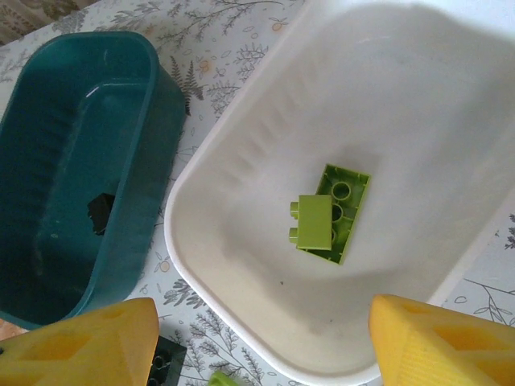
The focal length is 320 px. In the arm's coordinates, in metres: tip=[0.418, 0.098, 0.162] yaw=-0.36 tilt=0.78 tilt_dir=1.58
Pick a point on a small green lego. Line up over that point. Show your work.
Small green lego: at (311, 211)
Where the gripper would land: (330, 294)
Error right in the image ~ 0.001 m
Error up in the image ~ 0.049 m
Image right, in the arm's axes = (cos(yaw), sin(yaw)) = (cos(-0.36), sin(-0.36)) = (0.936, -0.352)
Image up, in the arm's axes = (-sin(yaw), cos(yaw)) = (0.352, 0.936)
Move = error right * image right + error up * image up = 0.001 * (0.936, -0.352) + 0.049 * (0.352, 0.936) = (0.018, 0.046) m
Goal = tip + move = (0.418, 0.098) + (0.018, 0.046) = (0.436, 0.144) m
Distance to move = sqrt(0.018**2 + 0.046**2) = 0.049 m
Lined up to begin with (within 0.02 m)? 0.049 >= 0.02, so no
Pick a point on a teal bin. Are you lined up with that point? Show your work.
Teal bin: at (93, 120)
Where the gripper would land: (330, 294)
Error right in the image ~ -0.238 m
Error up in the image ~ 0.181 m
Image right, in the arm's axes = (cos(yaw), sin(yaw)) = (cos(-0.36), sin(-0.36)) = (0.936, -0.352)
Image up, in the arm's axes = (-sin(yaw), cos(yaw)) = (0.352, 0.936)
Move = error right * image right + error up * image up = -0.238 * (0.936, -0.352) + 0.181 * (0.352, 0.936) = (-0.159, 0.253) m
Goal = tip + move = (0.418, 0.098) + (-0.159, 0.253) = (0.259, 0.351) m
Distance to move = sqrt((-0.159)**2 + 0.253**2) = 0.299 m
Lined up (within 0.02 m)? 0.299 >= 0.02, so no
